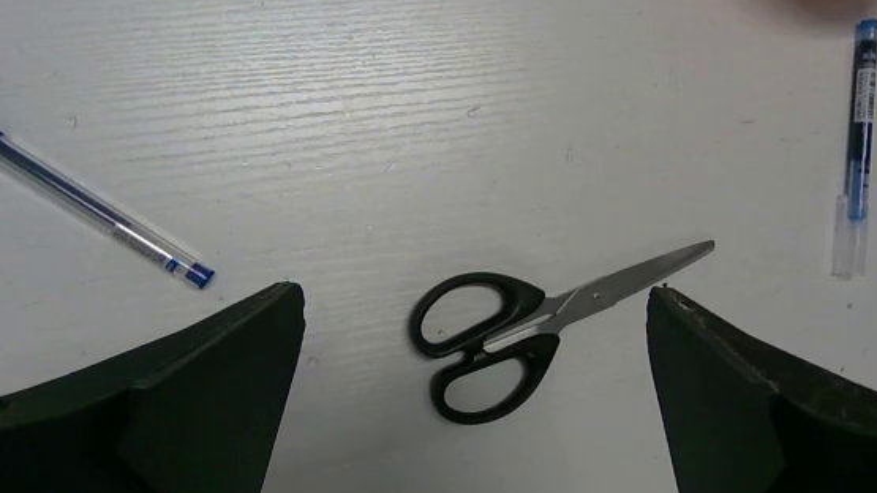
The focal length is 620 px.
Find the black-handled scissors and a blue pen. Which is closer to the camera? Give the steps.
Black-handled scissors: pixel (522, 334), depth ≈ 27.4 cm
Blue pen: pixel (850, 204), depth ≈ 33.9 cm
Depths: 27.4 < 33.9
Closer to the camera: black-handled scissors
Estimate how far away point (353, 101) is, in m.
0.254
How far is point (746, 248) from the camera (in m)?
0.318
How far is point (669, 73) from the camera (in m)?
0.303
